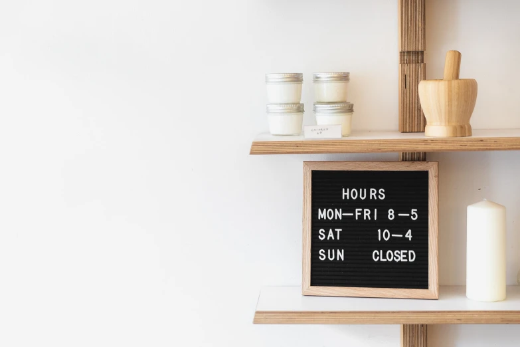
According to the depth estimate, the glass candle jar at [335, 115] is 1.55 metres from the camera.
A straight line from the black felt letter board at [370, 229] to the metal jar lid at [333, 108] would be 0.25 metres long.
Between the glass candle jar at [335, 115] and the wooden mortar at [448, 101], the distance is 0.20 metres.
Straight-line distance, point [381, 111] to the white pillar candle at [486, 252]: 0.34 metres.
